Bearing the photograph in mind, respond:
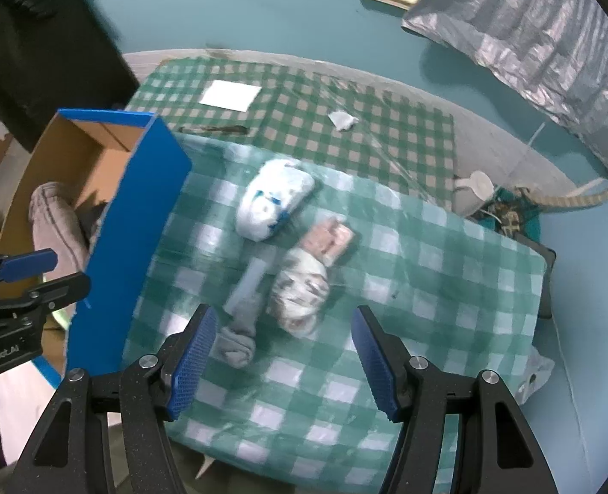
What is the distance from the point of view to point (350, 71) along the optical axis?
0.711 metres

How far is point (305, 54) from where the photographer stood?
2.281ft

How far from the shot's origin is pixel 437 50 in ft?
1.696

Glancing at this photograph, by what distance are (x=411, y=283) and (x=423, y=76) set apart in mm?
707

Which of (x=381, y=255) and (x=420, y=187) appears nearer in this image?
(x=381, y=255)

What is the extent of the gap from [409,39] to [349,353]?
0.776 meters

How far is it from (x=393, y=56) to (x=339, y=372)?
81.3 cm

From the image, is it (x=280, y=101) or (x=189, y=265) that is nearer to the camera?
(x=189, y=265)

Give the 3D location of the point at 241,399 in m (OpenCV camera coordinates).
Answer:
(-0.067, 0.173, 0.257)

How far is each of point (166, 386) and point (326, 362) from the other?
0.231m

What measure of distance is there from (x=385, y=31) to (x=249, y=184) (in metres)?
0.638

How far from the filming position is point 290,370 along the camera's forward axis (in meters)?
0.267

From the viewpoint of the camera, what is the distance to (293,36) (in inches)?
24.78

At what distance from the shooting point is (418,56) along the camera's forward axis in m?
0.565

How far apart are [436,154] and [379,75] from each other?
1.014ft

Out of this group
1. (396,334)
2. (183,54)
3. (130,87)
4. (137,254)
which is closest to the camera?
(137,254)

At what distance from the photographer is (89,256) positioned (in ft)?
0.570

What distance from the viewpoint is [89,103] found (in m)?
0.721

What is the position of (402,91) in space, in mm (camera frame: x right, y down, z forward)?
(332, -506, 716)

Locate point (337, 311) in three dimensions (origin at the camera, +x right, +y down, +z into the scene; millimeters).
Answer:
(38, 70, 283)

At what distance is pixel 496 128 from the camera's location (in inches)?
26.46

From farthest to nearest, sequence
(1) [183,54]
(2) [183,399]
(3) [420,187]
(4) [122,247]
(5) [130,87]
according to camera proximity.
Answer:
(5) [130,87], (1) [183,54], (3) [420,187], (4) [122,247], (2) [183,399]

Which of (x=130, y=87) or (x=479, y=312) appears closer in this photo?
(x=479, y=312)
